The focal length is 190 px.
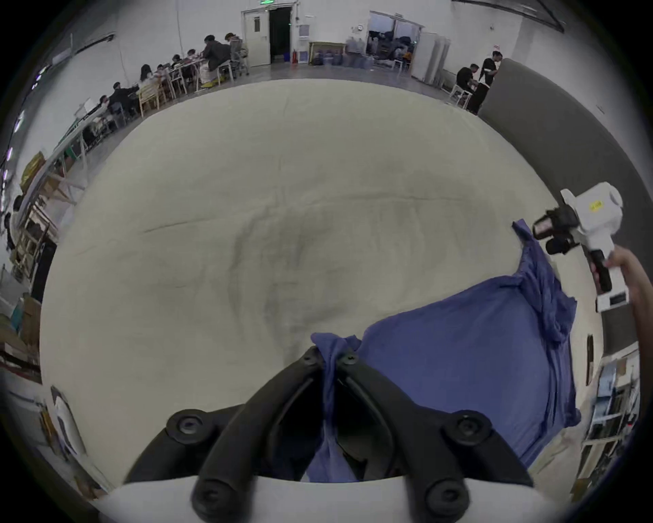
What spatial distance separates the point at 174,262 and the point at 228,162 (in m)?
0.21

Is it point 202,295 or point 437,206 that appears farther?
point 437,206

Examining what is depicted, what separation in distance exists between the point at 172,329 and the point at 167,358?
39 mm

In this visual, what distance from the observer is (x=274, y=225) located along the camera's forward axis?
238mm

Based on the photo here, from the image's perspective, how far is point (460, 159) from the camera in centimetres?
37.0

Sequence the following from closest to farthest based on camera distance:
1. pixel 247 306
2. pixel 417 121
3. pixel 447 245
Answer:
1. pixel 247 306
2. pixel 447 245
3. pixel 417 121

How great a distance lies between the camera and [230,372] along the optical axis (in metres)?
0.17

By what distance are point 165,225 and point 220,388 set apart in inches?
9.79

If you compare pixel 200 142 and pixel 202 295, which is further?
pixel 200 142

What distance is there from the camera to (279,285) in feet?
0.67

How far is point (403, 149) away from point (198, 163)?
42.8cm

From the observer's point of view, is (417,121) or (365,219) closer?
(365,219)

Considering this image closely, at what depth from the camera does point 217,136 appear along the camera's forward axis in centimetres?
35.3

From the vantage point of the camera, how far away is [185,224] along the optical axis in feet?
0.77

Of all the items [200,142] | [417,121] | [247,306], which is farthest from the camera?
[417,121]

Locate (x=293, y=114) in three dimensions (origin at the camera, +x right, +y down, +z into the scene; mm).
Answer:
(-87, -383, 404)

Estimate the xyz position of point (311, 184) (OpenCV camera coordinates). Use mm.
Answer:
(-23, -118, 276)

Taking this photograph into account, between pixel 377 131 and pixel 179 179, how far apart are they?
440 millimetres

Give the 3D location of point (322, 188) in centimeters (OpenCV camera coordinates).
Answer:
(-0.7, -10.9, 27.3)

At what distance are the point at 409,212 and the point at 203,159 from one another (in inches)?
15.75

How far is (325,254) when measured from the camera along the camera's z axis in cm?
22.3

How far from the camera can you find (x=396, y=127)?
406mm

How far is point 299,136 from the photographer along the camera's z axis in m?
0.35
